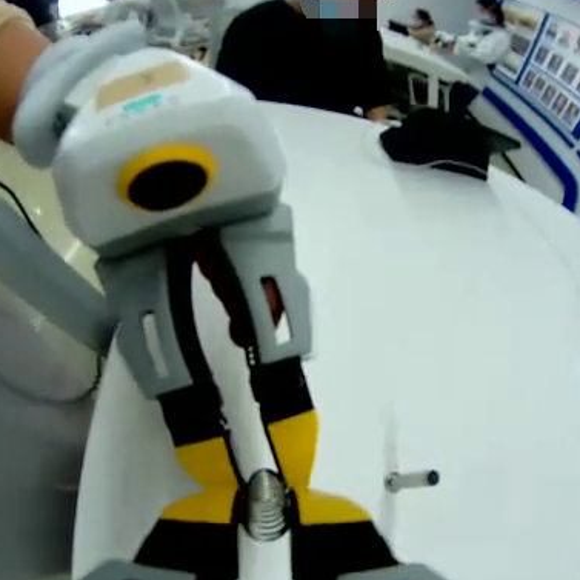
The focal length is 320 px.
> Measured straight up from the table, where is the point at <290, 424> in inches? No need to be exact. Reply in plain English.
Its height is 5 in.
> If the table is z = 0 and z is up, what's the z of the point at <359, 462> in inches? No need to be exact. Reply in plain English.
Its height is 0 in.
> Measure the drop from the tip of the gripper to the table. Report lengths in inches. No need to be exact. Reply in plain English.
I'd estimate 4 in.
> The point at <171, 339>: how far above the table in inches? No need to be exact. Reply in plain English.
It's 5 in up.
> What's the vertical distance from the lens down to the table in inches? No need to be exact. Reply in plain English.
It's 10 in up.
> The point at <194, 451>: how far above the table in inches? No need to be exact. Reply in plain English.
Its height is 4 in.
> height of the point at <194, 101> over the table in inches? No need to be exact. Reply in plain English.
It's 8 in up.
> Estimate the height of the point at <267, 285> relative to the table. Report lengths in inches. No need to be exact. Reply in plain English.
Its height is 5 in.
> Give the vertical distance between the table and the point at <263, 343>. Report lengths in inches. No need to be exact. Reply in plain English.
It's 5 in up.
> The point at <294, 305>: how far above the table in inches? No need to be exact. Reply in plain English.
It's 5 in up.
